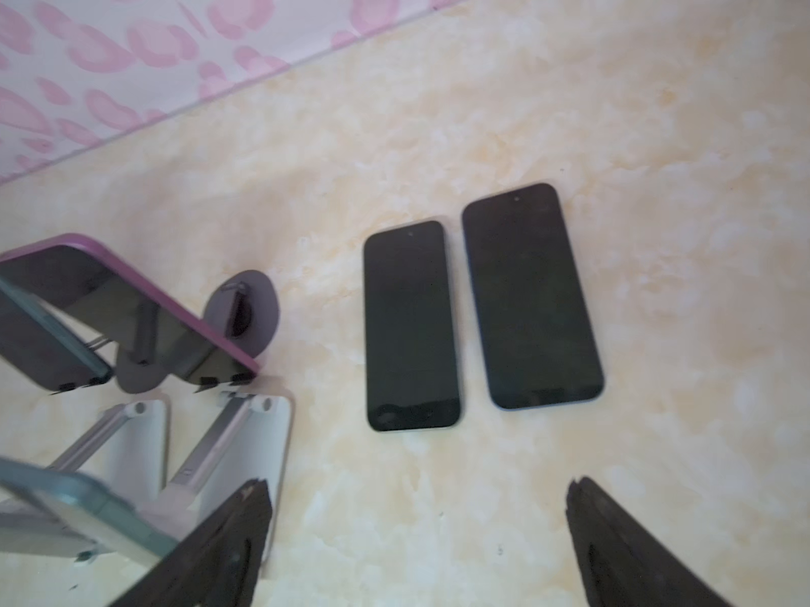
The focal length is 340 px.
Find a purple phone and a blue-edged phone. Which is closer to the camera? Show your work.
Purple phone: pixel (89, 294), depth ≈ 19.4 cm
Blue-edged phone: pixel (531, 294), depth ≈ 23.4 cm
Compare the depths: 19.4 < 23.4
Closer: purple phone
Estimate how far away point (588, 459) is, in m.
0.206
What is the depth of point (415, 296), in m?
0.258
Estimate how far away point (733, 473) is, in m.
0.185
